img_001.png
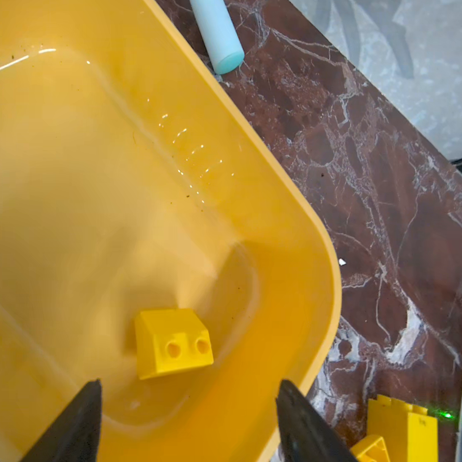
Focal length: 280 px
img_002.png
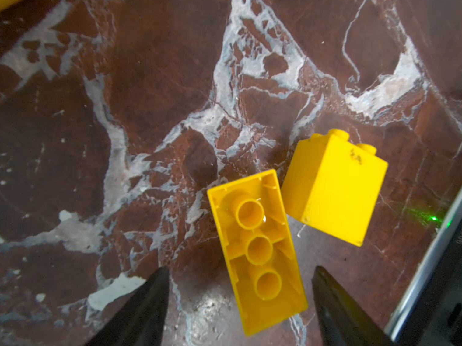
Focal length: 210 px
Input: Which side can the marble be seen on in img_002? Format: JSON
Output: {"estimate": "left"}
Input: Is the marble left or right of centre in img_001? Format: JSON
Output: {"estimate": "right"}
